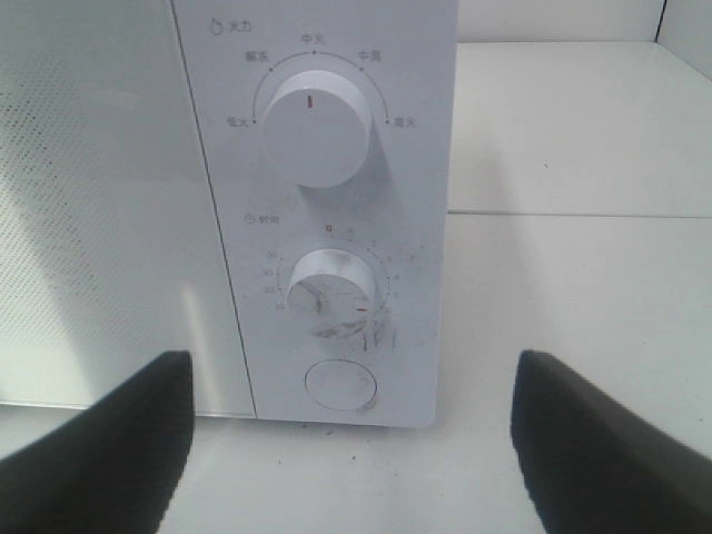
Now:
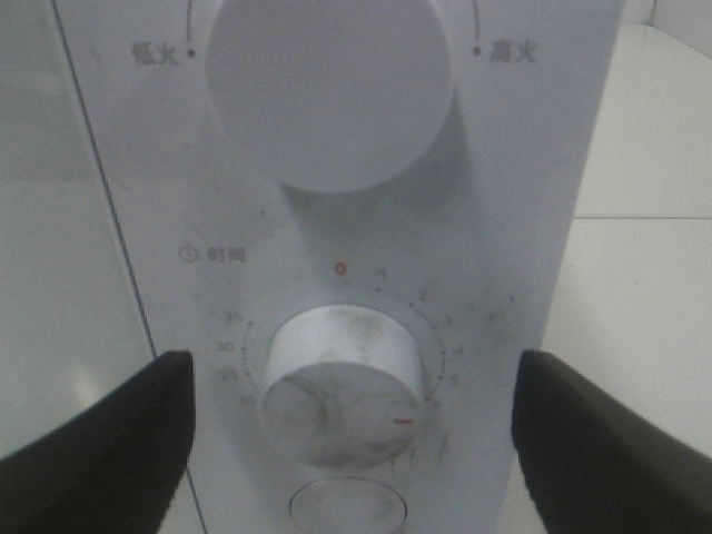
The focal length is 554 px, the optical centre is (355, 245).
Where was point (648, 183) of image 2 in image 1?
[616, 185]
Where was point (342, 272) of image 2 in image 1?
[329, 230]
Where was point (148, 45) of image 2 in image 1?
[234, 118]
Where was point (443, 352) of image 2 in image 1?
[387, 277]
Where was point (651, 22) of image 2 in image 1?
[656, 39]
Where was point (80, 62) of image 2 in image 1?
[203, 125]
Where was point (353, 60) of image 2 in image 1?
[324, 130]
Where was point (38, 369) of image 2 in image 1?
[165, 285]
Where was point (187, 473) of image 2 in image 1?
[244, 354]
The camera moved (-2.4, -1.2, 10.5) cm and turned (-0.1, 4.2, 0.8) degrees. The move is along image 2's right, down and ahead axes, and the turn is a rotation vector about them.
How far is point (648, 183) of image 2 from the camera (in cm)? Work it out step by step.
Same point in image 1: (616, 185)
Lens distortion: small
Without the rotation = (616, 185) rotated by (0.1, -4.2, -0.8) degrees = (567, 183)
Disparity in x = 567 - 648 = -81 px
Pixels from centre = 567 - 355 = 212 px
Depth = (focal length * move right - pixels from centre * move ahead) / disparity = (554 * (-2.4) - 212 * 10.5) / (-81) = (-1329.6 - 2226) / (-81) = -3555.6 / (-81) = 43.9 cm
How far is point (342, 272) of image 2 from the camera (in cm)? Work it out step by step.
Same point in image 1: (329, 230)
Lens distortion: small
Without the rotation = (329, 230) rotated by (0.1, -4.2, -0.8) degrees = (288, 230)
Disparity in x = 288 - 342 = -54 px
Pixels from centre = 288 - 355 = -67 px
Depth = (focal length * move right - pixels from centre * move ahead) / disparity = (554 * (-2.4) - (-67) * 10.5) / (-54) = (-1329.6 - (-703.5)) / (-54) = -626.1 / (-54) = 11.6 cm
